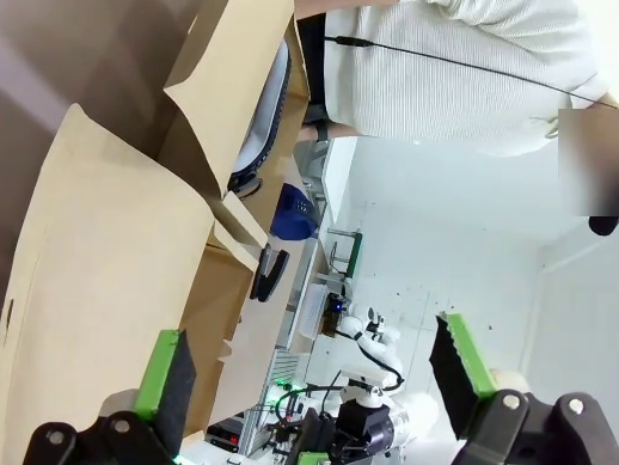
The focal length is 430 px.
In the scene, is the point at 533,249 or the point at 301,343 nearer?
the point at 301,343

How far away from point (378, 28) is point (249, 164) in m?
0.49

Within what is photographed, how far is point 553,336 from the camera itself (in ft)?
10.04

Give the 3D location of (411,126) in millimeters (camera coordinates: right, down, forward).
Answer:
(212, -219, 862)

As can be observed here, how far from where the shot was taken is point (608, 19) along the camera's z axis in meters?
2.16

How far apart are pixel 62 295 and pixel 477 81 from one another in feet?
2.56

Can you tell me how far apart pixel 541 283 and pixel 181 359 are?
4000 millimetres

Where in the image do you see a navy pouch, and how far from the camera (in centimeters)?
(294, 213), 85.5 centimeters

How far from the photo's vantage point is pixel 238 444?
1.95 meters

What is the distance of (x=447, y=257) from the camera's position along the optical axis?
145.09 inches

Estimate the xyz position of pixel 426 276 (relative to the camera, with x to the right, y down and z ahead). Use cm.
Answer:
(101.8, 38.7, 368.2)

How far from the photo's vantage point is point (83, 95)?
285 mm

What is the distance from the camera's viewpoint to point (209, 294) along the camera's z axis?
1.766 ft

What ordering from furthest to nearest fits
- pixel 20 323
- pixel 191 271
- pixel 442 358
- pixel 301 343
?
pixel 301 343, pixel 191 271, pixel 20 323, pixel 442 358

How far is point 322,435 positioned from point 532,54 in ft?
2.48

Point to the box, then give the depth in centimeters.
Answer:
[99,264], 23.8 centimeters

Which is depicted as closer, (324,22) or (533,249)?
(324,22)

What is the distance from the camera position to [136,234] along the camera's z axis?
27.1cm

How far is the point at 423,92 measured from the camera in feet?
2.60
